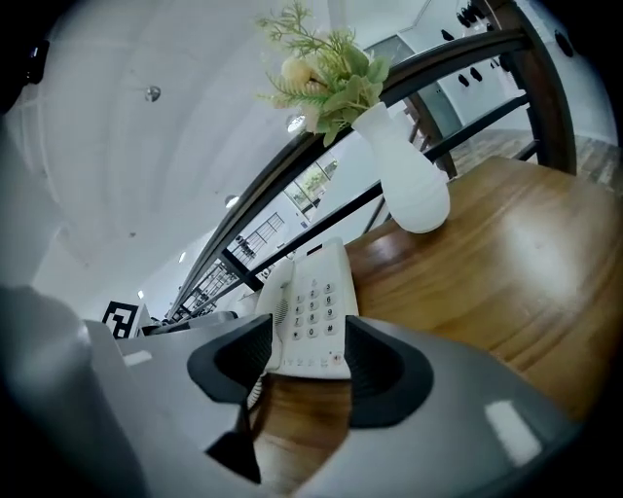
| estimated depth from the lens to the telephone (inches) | 7 |
